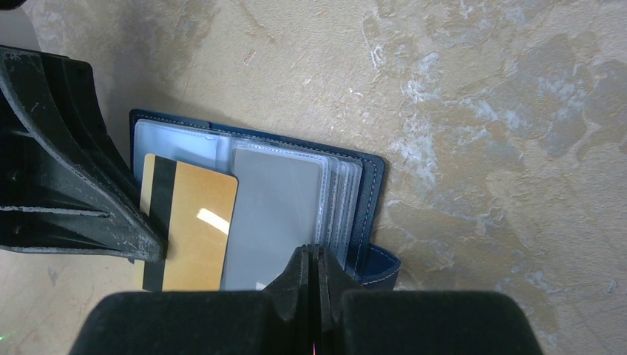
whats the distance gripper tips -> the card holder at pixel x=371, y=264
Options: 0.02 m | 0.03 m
0.03 m
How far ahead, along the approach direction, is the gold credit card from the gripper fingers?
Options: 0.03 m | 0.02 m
0.03 m
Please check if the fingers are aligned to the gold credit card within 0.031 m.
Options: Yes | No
No
